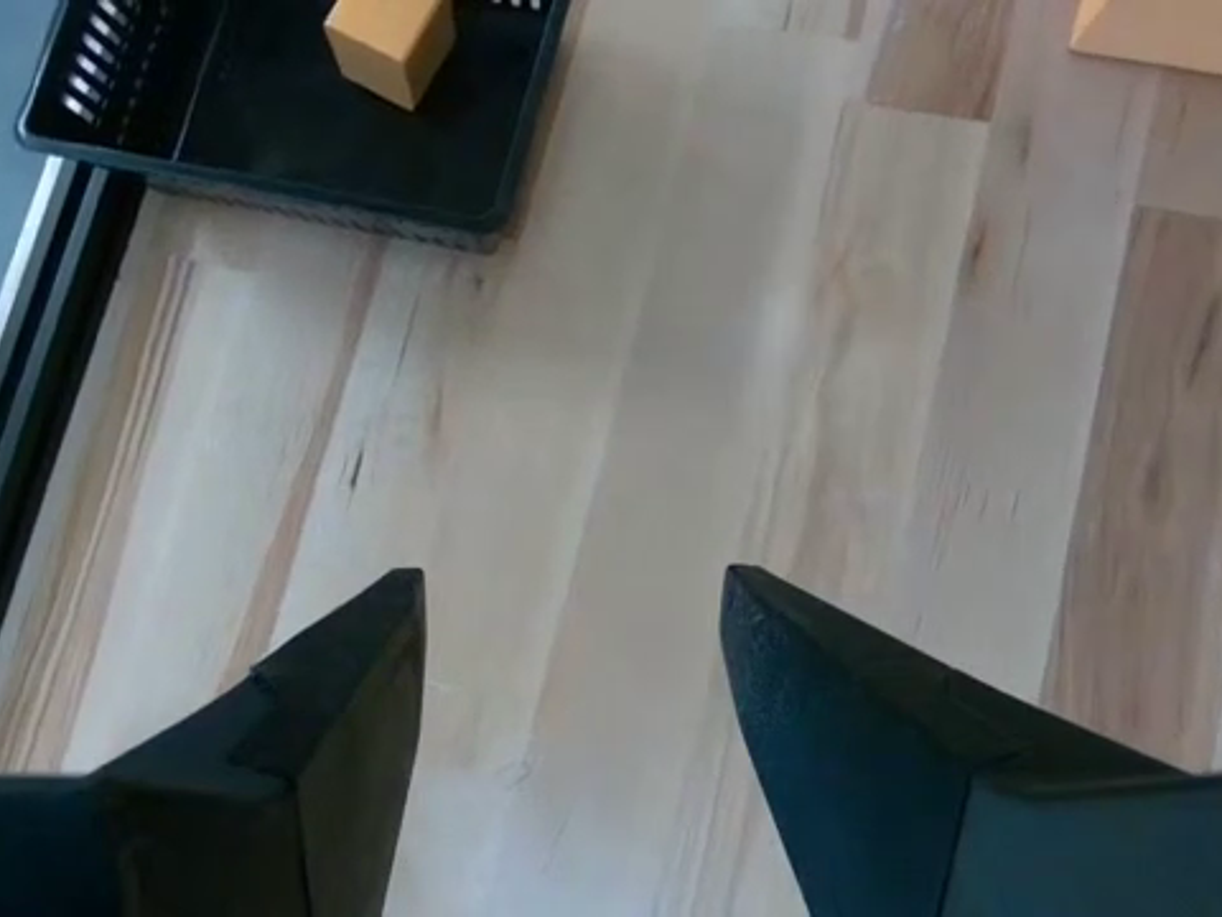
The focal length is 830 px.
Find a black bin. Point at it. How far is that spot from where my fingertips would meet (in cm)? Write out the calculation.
Where the fingertips would meet: at (586, 610), depth ≈ 11.0 cm
Black bin: at (301, 115), depth ≈ 29.0 cm
Forward = object depth - fingertip depth = 29.0 - 11.0 = 18.0 cm
Right of the fingertips ≈ -8.4 cm
Down from the fingertips ≈ -14.3 cm
Straight-line distance = √(forward² + right² + down²) = √(18.0² + (-8.4)² + (-14.3)²) = 24.5 cm
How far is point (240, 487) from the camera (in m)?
0.274
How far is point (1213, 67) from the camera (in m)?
0.243
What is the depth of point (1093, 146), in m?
0.248
